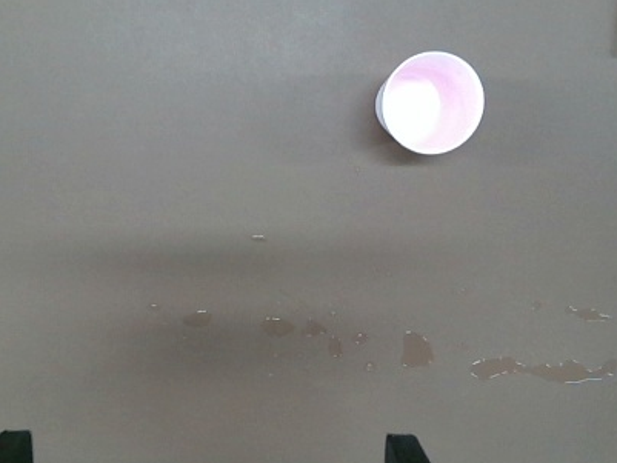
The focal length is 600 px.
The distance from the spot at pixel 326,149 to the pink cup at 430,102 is 10 cm.
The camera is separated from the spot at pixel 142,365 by 56 cm.
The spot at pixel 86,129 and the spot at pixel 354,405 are 36 cm apart.
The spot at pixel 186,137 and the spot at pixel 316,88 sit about 12 cm from each other.
